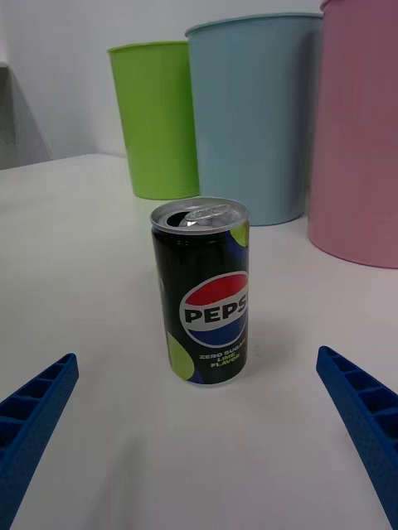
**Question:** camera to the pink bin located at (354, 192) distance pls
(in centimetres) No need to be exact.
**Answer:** Depth: 29 centimetres.

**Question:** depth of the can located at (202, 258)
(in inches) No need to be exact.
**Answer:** About 6 inches from the camera.

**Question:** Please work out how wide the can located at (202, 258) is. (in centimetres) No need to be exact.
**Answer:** Probably around 5 centimetres.

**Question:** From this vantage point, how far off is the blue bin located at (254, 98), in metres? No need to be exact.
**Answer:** I'd say 0.35 metres.

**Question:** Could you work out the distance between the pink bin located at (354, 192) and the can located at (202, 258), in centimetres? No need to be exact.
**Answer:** It comes to 21 centimetres.

